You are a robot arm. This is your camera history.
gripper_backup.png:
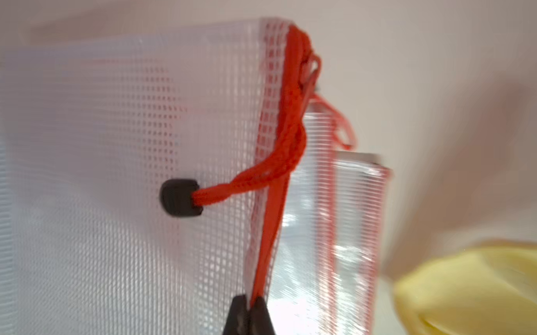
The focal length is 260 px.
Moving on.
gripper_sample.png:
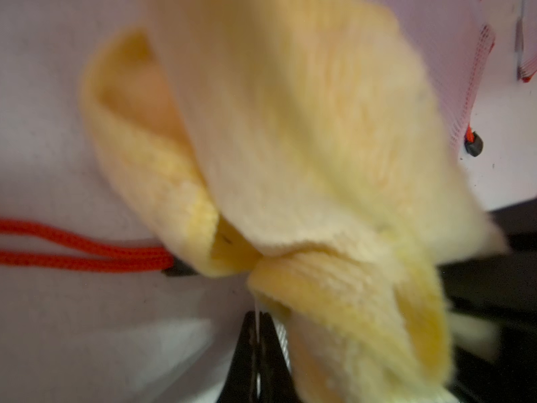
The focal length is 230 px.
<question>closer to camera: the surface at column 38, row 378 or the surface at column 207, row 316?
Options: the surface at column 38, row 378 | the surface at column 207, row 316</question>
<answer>the surface at column 38, row 378</answer>
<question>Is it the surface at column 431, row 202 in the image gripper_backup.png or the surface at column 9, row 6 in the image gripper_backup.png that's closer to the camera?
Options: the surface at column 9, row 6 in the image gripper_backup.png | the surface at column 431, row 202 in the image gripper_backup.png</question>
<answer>the surface at column 9, row 6 in the image gripper_backup.png</answer>
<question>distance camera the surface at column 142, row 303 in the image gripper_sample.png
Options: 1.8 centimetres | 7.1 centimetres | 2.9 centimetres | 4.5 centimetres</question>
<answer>7.1 centimetres</answer>
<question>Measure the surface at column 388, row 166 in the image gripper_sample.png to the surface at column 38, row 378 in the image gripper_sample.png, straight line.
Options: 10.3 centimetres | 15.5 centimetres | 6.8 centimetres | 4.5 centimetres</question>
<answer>10.3 centimetres</answer>
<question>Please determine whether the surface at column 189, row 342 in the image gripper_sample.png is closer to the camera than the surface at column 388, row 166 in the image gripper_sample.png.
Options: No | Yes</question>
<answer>No</answer>
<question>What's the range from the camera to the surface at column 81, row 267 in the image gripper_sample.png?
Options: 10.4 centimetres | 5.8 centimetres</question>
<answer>5.8 centimetres</answer>
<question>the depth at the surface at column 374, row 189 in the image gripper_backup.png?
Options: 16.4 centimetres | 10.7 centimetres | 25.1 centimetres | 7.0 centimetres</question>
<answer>25.1 centimetres</answer>
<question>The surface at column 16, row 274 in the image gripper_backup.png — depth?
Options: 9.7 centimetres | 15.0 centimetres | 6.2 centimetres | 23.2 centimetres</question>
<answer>15.0 centimetres</answer>
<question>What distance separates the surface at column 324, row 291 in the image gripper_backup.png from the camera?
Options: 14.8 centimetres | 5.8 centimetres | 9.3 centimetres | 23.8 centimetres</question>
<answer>23.8 centimetres</answer>
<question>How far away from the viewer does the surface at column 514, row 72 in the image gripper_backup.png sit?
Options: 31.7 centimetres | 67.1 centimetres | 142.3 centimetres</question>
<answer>31.7 centimetres</answer>
